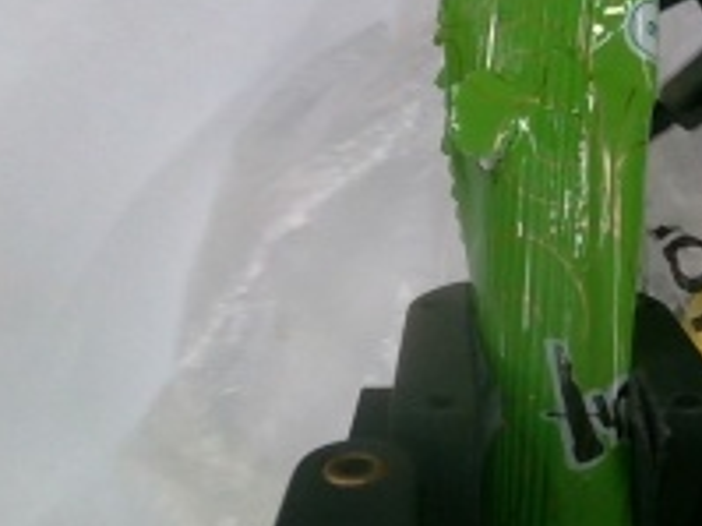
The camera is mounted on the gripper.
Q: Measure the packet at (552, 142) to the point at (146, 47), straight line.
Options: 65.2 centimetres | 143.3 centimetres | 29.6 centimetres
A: 29.6 centimetres
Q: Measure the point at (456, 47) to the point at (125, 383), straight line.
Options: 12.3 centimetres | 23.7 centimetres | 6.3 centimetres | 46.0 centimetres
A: 23.7 centimetres
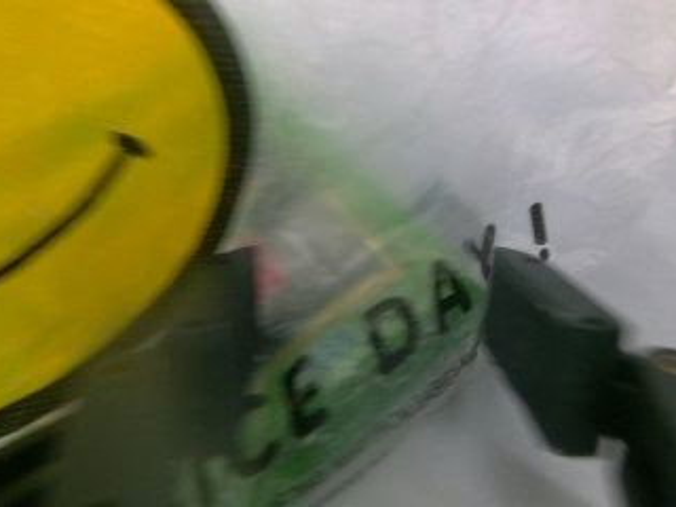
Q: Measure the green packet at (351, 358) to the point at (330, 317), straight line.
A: 1.1 centimetres
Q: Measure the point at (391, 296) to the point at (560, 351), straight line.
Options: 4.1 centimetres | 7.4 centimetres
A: 4.1 centimetres
